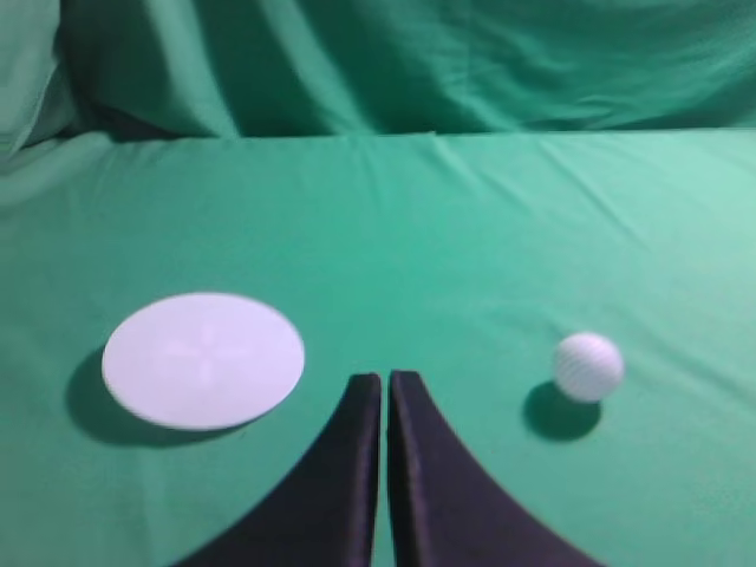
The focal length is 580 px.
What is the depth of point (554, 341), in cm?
40.0
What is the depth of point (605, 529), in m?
0.280
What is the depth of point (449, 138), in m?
0.744
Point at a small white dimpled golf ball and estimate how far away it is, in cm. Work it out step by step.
Location: (588, 367)
Edges: (588, 332), (588, 403)
Size in the image = 403 − 332 = 71 px
Actual size ≈ 4.2 cm
Distance from the camera = focal length × actual size / size in the image = 580 × 4.2 / 71 = 34.3 cm
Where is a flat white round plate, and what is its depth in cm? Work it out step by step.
Location: (204, 359)
Edges: (102, 362), (304, 362)
Size in the image = 304 − 102 = 202 px
Actual size ≈ 11.8 cm
Distance from the camera = focal length × actual size / size in the image = 580 × 11.8 / 202 = 33.9 cm
